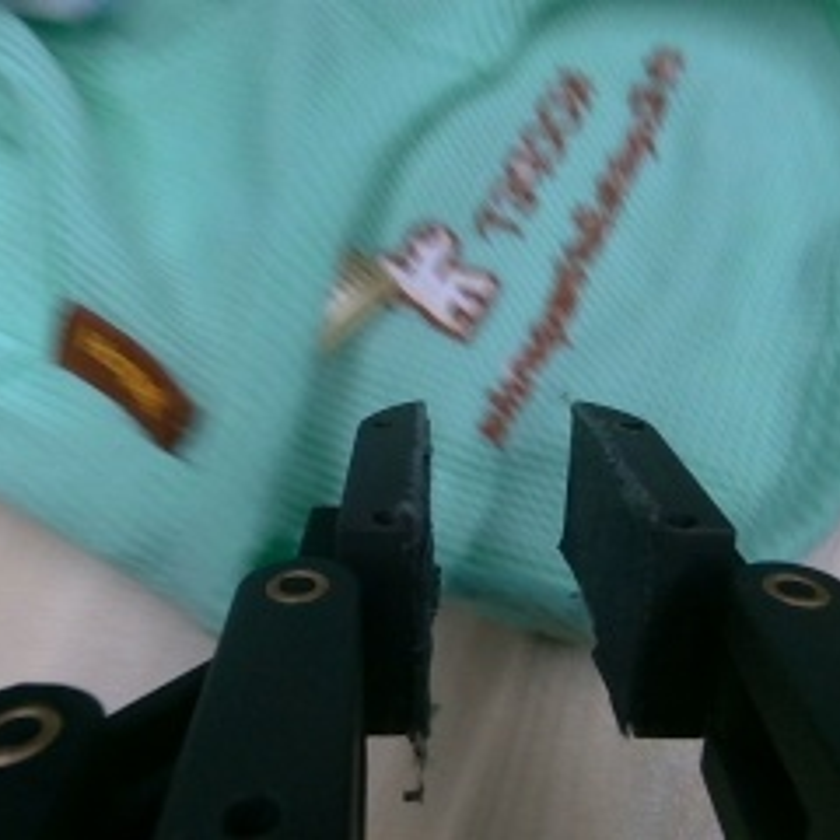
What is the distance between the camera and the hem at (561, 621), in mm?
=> 122
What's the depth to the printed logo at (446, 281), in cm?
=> 15.3
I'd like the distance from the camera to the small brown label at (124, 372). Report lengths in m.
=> 0.133
